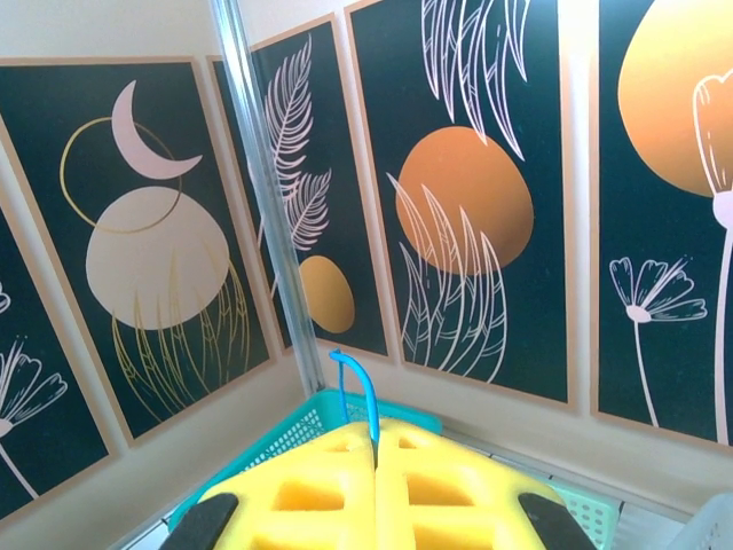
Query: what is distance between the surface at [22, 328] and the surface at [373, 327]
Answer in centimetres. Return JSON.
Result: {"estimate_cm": 57.8}
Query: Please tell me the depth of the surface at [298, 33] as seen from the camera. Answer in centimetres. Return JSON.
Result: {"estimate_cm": 76.1}
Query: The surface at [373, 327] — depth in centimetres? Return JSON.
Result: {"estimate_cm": 90.7}
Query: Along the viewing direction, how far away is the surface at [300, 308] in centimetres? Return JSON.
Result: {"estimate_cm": 102.3}
